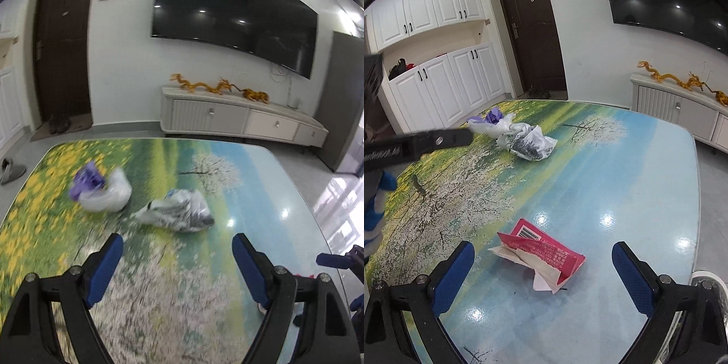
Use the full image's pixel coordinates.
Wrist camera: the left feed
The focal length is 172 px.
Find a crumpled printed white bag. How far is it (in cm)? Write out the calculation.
Location: (177, 212)
Edges: (137, 210), (210, 210)
Span in pixels = 210 − 137 = 73 px
Real span ≈ 9.2 cm
Distance from the camera = focal length × real span / span in pixels = 172 × 9.2 / 73 = 21.7 cm
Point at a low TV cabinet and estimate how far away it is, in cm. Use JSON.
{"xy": [236, 117], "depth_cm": 115.9}
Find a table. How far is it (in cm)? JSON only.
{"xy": [264, 182], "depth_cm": 31.0}
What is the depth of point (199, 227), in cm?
20.9
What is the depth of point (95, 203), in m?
0.186
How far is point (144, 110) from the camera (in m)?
1.306
